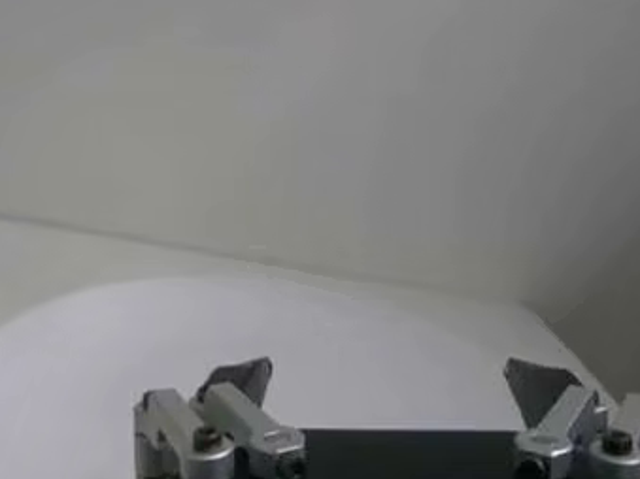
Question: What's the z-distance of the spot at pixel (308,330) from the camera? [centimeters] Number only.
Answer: 47.5

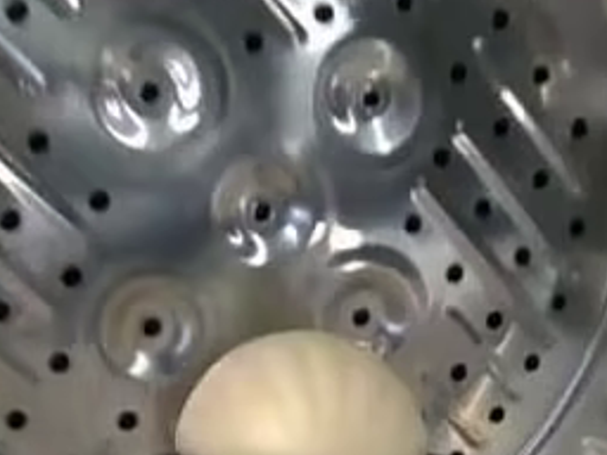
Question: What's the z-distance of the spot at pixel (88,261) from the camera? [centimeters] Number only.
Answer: 23.6

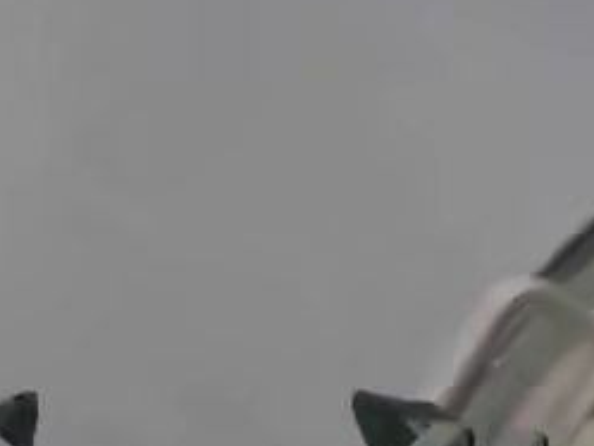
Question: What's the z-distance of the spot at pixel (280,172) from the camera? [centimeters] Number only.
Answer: 57.8

